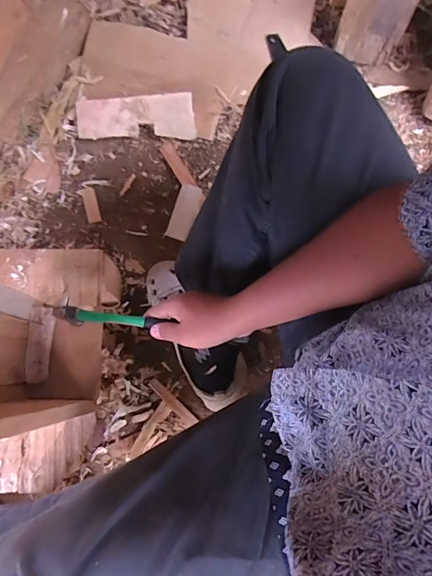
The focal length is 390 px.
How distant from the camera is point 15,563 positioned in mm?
367

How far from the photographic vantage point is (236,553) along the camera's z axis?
344 millimetres

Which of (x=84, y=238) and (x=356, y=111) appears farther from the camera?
(x=84, y=238)

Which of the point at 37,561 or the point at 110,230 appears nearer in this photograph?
the point at 37,561

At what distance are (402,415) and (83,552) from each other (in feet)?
1.058

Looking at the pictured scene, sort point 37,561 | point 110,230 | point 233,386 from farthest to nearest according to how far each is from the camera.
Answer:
point 110,230, point 233,386, point 37,561

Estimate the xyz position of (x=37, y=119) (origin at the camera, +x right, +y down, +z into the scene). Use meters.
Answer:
(-0.368, -0.346, 0.841)

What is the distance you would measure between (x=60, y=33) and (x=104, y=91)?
15.5cm

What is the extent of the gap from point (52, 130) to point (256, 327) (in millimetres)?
662

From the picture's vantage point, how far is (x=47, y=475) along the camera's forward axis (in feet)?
1.881

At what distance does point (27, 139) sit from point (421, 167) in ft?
2.687

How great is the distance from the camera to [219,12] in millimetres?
879

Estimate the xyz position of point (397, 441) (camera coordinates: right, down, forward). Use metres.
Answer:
(0.125, 0.105, 0.262)

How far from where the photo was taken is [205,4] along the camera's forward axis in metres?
0.887

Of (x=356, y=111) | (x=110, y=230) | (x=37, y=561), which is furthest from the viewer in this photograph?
(x=110, y=230)

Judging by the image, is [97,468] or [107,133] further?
[107,133]

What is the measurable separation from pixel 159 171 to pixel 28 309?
39.7 cm

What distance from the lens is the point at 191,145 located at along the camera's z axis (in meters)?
0.823

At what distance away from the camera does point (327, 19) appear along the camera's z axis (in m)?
0.903

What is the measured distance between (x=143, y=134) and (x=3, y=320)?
1.611ft

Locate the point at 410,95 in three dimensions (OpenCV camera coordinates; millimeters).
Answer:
(413, -406, 847)

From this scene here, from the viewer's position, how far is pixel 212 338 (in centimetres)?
46.3

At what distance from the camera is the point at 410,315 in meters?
0.314
